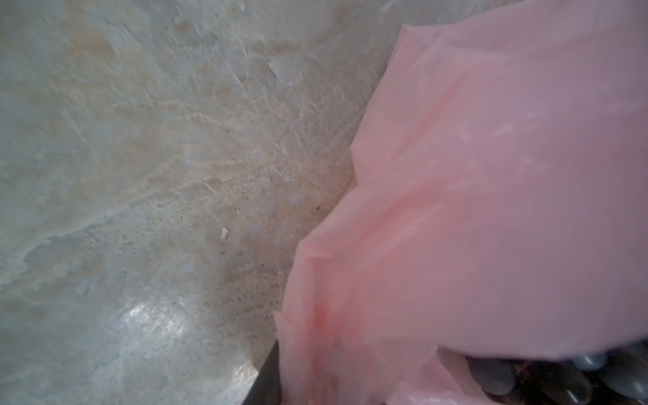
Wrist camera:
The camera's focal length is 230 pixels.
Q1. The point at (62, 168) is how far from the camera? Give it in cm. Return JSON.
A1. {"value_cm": 8.6}

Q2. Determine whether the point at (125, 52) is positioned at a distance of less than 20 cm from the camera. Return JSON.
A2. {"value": true}

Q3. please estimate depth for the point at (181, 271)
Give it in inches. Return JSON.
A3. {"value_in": 3.9}

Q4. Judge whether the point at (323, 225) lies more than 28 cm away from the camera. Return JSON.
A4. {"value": false}

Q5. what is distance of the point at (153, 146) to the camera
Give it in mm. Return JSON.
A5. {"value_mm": 95}

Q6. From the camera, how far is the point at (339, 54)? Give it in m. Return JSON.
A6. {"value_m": 0.117}

